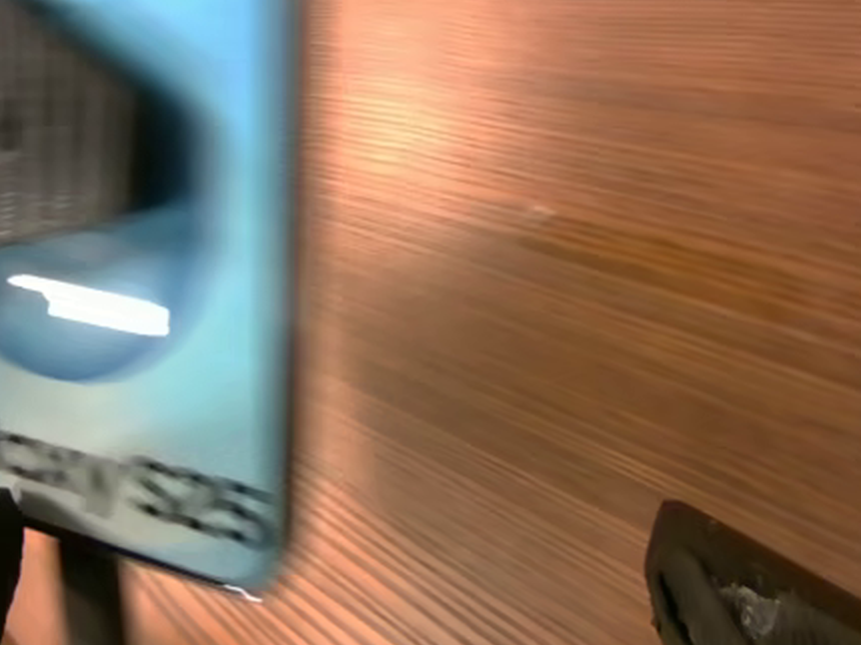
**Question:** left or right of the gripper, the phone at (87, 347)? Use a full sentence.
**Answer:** With the gripper as reference, the phone at (87, 347) sits to the left.

